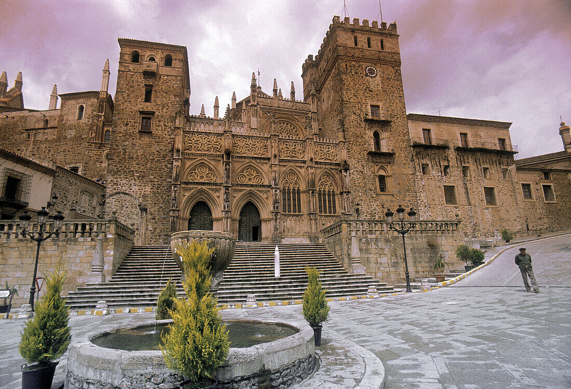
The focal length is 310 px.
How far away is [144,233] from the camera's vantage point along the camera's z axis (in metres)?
20.8

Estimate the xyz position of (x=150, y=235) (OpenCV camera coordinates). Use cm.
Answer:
(-911, 278, 2100)

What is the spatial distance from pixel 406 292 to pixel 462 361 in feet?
32.0

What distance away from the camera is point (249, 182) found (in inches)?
897

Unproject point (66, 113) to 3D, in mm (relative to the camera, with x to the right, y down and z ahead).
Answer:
(-22706, -8377, 32344)

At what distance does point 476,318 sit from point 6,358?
9332 millimetres

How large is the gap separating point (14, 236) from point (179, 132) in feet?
37.2

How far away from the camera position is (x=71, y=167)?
29.8 metres

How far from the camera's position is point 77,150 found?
101 ft

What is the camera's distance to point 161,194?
22188 millimetres

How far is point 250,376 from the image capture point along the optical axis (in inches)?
137

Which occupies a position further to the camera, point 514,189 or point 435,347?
point 514,189

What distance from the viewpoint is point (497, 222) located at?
2830cm

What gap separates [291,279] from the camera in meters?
14.1

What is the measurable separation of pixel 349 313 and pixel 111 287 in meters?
9.32

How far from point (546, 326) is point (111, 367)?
749 centimetres

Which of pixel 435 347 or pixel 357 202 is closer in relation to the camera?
pixel 435 347

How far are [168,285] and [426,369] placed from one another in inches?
179

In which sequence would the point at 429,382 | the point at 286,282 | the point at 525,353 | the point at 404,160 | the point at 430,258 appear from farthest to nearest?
1. the point at 404,160
2. the point at 430,258
3. the point at 286,282
4. the point at 525,353
5. the point at 429,382

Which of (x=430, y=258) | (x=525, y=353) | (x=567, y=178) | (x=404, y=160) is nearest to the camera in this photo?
(x=525, y=353)

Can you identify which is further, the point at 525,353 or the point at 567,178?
the point at 567,178

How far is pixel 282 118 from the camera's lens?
3269cm

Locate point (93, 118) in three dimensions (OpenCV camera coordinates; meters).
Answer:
(-19.74, -7.80, 31.98)
